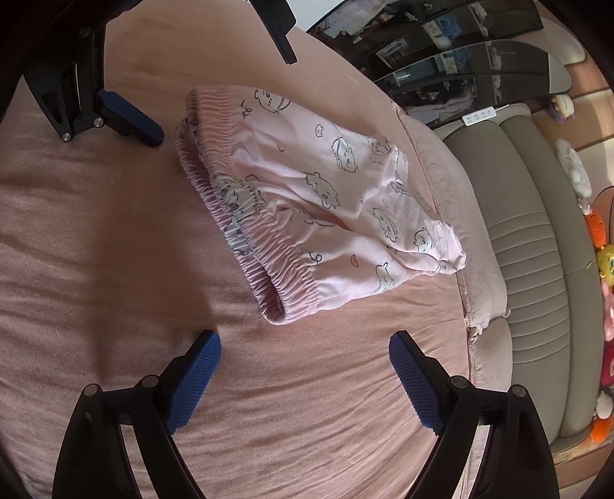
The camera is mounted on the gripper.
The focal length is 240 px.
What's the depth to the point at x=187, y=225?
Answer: 11.3 cm
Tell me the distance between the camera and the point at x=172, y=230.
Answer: 10.7 cm
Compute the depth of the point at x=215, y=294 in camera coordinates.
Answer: 11.3 cm
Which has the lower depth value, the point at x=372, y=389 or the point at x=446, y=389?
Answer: The point at x=446, y=389
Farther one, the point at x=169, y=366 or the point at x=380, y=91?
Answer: The point at x=380, y=91
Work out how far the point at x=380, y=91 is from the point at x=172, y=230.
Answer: 76.4 cm
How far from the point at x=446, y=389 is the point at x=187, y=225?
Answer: 13.8 cm
